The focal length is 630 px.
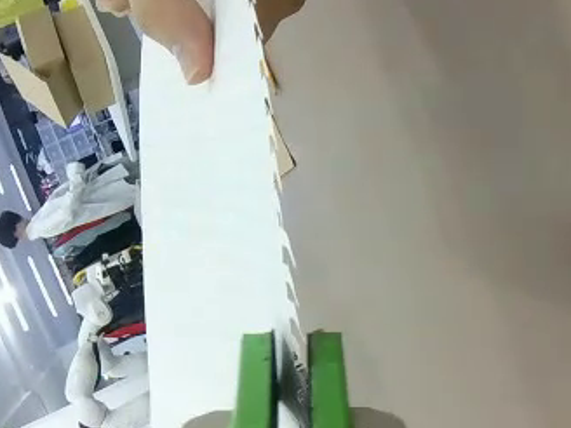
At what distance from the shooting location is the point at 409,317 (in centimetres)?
42.6

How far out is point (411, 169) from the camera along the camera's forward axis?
331 mm

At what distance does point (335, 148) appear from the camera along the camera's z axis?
41.4 centimetres

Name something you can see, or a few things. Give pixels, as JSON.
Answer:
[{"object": "sheet", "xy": [211, 254]}]

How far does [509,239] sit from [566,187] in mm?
56

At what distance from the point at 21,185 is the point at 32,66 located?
150.63 inches

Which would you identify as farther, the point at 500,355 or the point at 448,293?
the point at 448,293

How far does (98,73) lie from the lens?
151.0cm

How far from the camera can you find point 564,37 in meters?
0.190

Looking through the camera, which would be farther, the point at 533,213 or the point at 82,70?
the point at 82,70

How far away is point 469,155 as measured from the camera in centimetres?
27.5

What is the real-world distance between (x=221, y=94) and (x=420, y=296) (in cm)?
24.5

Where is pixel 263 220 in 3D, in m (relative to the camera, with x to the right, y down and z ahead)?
(-0.006, 0.002, 0.166)

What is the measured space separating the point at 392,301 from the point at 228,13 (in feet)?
0.980

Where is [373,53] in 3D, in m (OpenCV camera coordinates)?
(0.044, -0.081, 0.311)

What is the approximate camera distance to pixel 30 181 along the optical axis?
4.858 metres

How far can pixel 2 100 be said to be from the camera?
4855 mm
